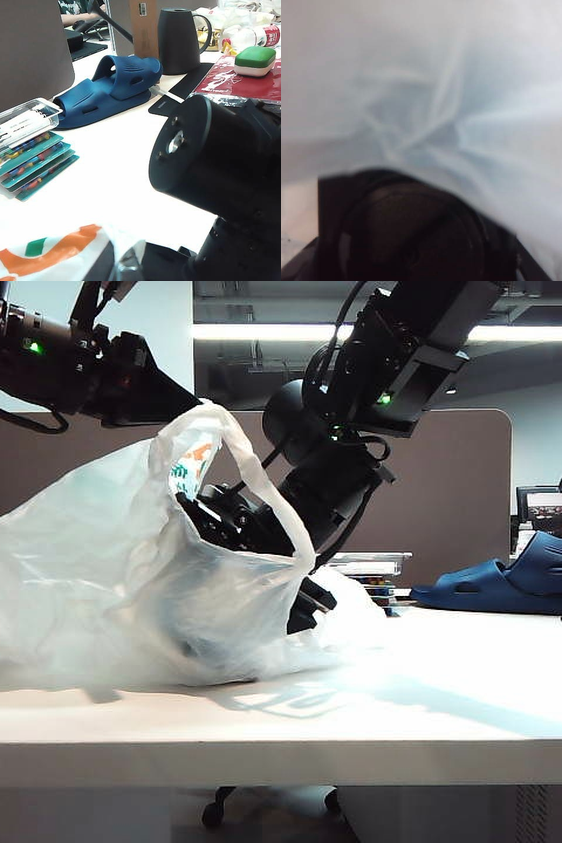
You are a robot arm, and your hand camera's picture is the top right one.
Q: Depth of point (317, 57) from the viewer?
A: 27.2 cm
Q: How far into the scene is point (389, 96), counting from the camera?
A: 24.8 cm
Q: Check whether the distance from the camera to point (372, 75) is below 10 cm. (Y/N)
A: N
Q: camera to point (365, 95) distance pls
A: 25.5 cm
Q: I'd like the distance from the camera to point (318, 104).
A: 27.0 cm
Q: How far is point (389, 96) to point (317, 57)?
A: 8.7 cm
